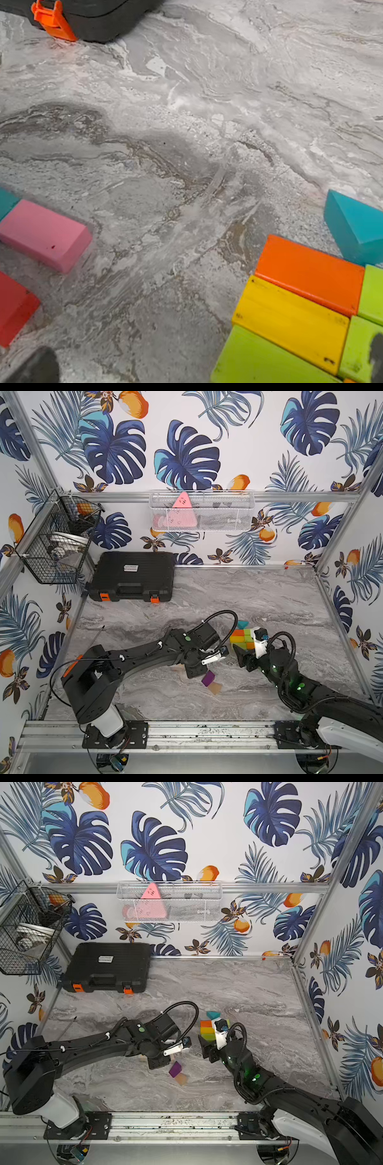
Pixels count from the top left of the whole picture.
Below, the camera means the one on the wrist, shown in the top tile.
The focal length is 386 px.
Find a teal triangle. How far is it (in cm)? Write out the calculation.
Location: (371, 229)
Edge pixels: (353, 262), (376, 209)
Apparent span = √((376 - 353)² + (262 - 209)²) = 58 px
Actual span ≈ 3.4 cm
Depth = focal length × actual span / apparent span = 386 × 3.4 / 58 = 22.6 cm
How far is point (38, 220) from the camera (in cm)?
26.9
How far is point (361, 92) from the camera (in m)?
0.37
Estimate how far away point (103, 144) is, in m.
0.34
